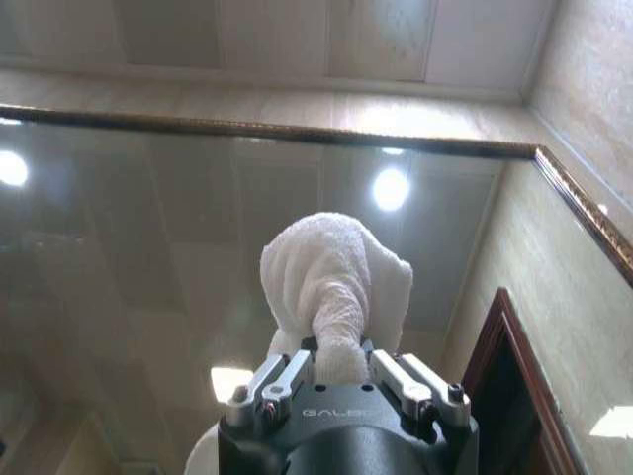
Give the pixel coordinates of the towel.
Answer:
(331, 287)

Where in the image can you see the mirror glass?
[147, 247]

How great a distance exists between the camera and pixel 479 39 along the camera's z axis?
100.5 cm

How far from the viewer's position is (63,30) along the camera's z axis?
1031mm

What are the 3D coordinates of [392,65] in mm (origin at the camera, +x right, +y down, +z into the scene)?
(226, -418, 1019)

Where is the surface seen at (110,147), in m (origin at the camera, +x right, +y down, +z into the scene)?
(-0.755, -0.251, 1.144)

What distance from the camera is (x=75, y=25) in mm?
1027

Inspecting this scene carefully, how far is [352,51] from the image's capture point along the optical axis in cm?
101.6

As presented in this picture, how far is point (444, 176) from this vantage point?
1.13 meters

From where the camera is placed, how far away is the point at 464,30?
3.272 ft

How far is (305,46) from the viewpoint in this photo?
1.02 metres

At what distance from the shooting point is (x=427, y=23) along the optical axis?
1.00 m
